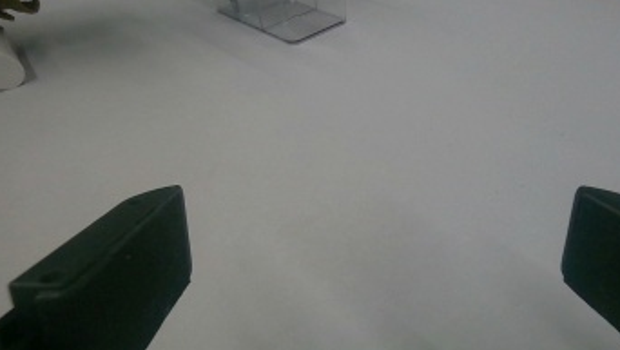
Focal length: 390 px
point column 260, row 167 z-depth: 0.202 metres
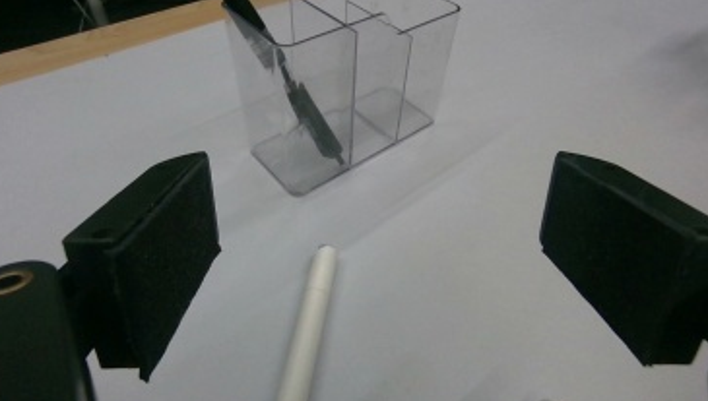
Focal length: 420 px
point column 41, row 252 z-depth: 0.228 metres
